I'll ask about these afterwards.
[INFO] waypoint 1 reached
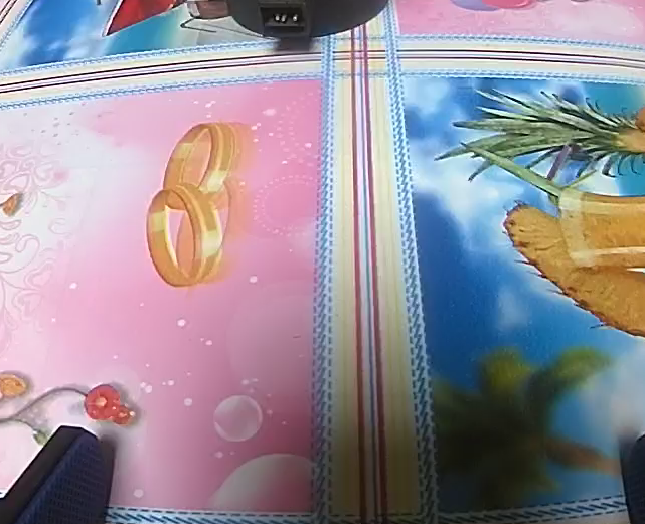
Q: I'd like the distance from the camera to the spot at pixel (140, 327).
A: Relative to the camera, the spot at pixel (140, 327) sits at a depth of 14 cm.
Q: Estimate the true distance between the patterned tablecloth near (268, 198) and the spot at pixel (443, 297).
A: The patterned tablecloth near (268, 198) and the spot at pixel (443, 297) sit about 5 cm from each other.
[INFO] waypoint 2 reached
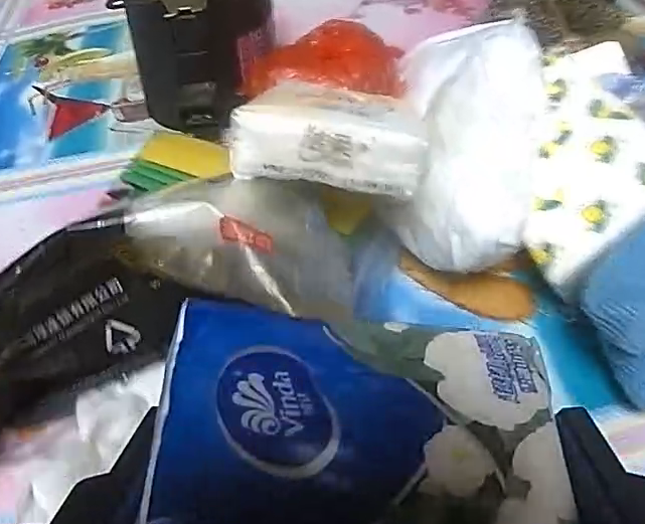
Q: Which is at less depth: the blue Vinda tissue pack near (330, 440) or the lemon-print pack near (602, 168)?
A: Between the blue Vinda tissue pack near (330, 440) and the lemon-print pack near (602, 168), the one more in the foreground is the blue Vinda tissue pack.
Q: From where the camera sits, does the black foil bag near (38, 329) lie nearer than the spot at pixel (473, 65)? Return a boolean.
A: true
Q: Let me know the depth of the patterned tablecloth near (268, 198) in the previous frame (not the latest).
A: The patterned tablecloth near (268, 198) in the previous frame (not the latest) is at a depth of 16 cm.
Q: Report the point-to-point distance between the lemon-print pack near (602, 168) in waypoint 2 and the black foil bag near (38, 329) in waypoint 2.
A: The actual distance between the lemon-print pack near (602, 168) in waypoint 2 and the black foil bag near (38, 329) in waypoint 2 is close to 16 cm.
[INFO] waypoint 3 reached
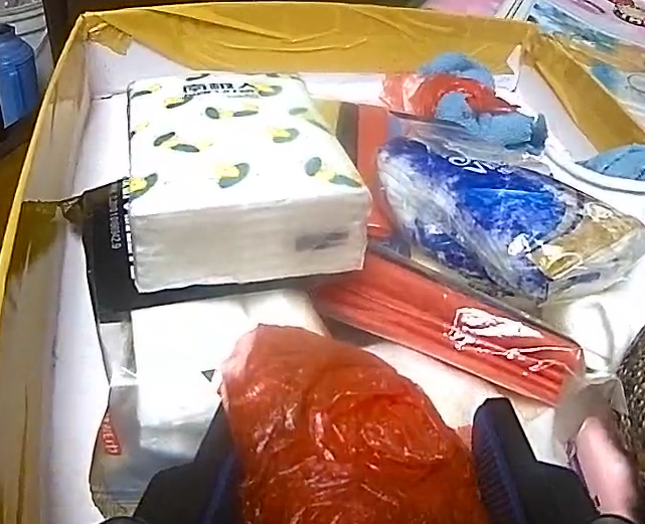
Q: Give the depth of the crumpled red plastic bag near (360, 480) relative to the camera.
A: Along the camera's viewing axis, the crumpled red plastic bag near (360, 480) is 10 cm out.
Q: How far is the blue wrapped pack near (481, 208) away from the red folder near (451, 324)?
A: The distance separating the blue wrapped pack near (481, 208) and the red folder near (451, 324) is roughly 4 cm.
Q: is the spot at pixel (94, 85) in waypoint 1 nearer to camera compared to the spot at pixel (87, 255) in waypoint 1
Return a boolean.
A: false
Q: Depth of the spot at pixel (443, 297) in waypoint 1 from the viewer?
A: The distance from the camera to the spot at pixel (443, 297) in waypoint 1 is 14 cm.
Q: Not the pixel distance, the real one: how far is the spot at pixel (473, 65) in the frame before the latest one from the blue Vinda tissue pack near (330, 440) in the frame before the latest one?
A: The Euclidean distance from the spot at pixel (473, 65) in the frame before the latest one to the blue Vinda tissue pack near (330, 440) in the frame before the latest one measures 13 cm.
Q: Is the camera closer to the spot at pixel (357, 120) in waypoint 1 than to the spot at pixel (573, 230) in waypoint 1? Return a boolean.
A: false
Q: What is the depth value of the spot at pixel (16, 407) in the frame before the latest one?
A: Looking through the camera, the spot at pixel (16, 407) in the frame before the latest one is about 15 cm away.
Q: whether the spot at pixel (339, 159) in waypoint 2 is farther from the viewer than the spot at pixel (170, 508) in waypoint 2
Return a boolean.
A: true
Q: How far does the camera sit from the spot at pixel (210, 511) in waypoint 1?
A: The distance from the camera to the spot at pixel (210, 511) in waypoint 1 is 11 cm.
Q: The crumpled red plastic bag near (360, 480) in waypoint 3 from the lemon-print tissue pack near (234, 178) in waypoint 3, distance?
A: A straight line from the crumpled red plastic bag near (360, 480) in waypoint 3 to the lemon-print tissue pack near (234, 178) in waypoint 3 would be 7 cm long.
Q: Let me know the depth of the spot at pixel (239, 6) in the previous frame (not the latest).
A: Along the camera's viewing axis, the spot at pixel (239, 6) in the previous frame (not the latest) is 21 cm out.
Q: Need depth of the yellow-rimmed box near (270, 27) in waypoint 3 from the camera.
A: Relative to the camera, the yellow-rimmed box near (270, 27) in waypoint 3 sits at a depth of 28 cm.
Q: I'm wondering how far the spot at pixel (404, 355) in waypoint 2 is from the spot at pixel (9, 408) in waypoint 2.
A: The spot at pixel (9, 408) in waypoint 2 and the spot at pixel (404, 355) in waypoint 2 are 11 cm apart.
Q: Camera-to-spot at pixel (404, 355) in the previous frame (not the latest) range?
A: The spot at pixel (404, 355) in the previous frame (not the latest) appears at a camera distance of 11 cm.
